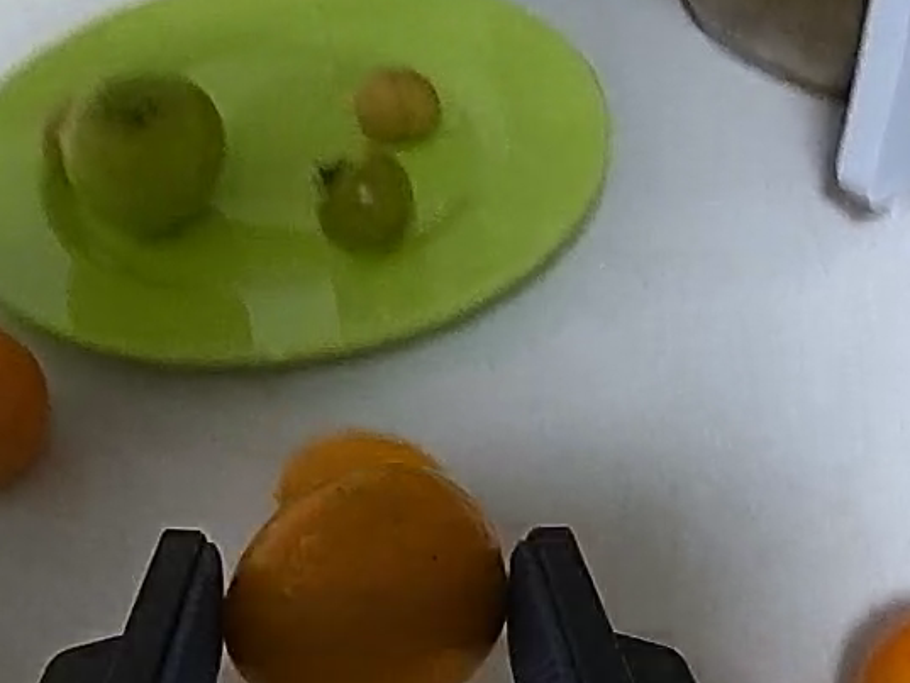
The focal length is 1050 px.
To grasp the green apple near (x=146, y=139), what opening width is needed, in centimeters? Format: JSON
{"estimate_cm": 4.9}
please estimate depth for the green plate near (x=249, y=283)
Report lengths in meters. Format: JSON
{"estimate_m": 0.299}
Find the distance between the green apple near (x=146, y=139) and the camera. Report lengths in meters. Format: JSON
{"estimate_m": 0.296}
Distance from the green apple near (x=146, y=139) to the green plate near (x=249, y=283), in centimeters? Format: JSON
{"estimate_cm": 5.1}
